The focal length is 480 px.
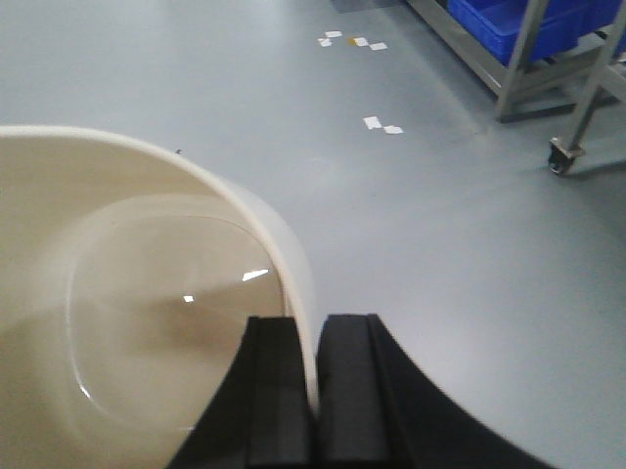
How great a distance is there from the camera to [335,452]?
3.31 inches

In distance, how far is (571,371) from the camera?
1087 mm

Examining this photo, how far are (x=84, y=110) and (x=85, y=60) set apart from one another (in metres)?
0.380

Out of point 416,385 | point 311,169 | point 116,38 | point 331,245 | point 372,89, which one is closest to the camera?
point 416,385

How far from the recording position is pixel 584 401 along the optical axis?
41.15 inches

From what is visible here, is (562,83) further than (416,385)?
Yes

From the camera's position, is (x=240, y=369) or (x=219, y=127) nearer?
(x=240, y=369)

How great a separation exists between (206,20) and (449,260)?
1659mm

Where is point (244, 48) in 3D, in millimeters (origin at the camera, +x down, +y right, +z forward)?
(-728, -296, 2083)

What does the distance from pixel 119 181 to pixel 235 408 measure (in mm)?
110

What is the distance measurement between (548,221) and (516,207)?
0.089 metres

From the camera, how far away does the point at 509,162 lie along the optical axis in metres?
1.535

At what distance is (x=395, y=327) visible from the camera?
3.884 ft

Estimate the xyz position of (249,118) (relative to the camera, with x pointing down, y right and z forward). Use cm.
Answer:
(-35.9, -22.8, 174.6)

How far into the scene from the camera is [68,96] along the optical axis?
6.228ft

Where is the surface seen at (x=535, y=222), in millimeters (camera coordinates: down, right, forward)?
(10, 619, 1370)

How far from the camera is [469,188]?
4.820ft

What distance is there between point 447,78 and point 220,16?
3.659 feet

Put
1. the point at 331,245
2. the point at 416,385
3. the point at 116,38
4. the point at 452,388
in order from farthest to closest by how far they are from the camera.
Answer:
the point at 116,38, the point at 331,245, the point at 452,388, the point at 416,385

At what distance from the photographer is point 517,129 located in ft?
5.374

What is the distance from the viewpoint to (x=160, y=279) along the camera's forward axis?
0.207m

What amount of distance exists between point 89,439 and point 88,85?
201.8 cm

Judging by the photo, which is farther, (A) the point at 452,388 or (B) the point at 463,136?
(B) the point at 463,136
